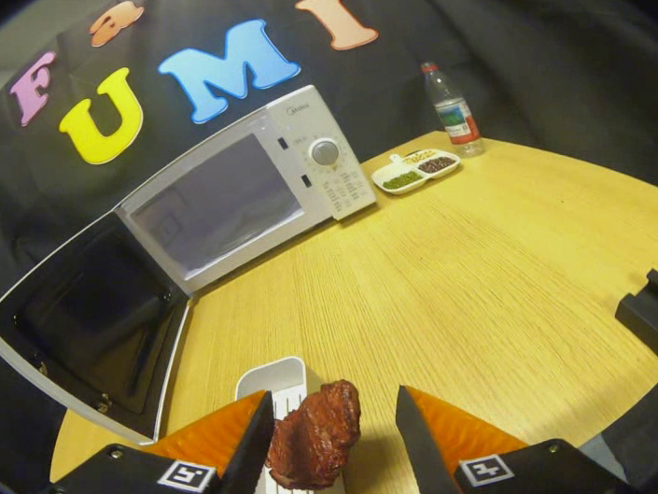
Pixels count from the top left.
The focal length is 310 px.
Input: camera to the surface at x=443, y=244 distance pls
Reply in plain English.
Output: Roughly 0.322 metres.
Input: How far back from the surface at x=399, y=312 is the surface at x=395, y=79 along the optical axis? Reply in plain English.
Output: Just about 0.511 metres.
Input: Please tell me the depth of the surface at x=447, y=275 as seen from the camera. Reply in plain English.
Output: Close to 0.279 metres.
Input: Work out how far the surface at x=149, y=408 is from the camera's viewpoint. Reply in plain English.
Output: 0.257 metres, roughly.
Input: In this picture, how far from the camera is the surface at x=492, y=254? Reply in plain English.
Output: I'd estimate 0.270 metres.
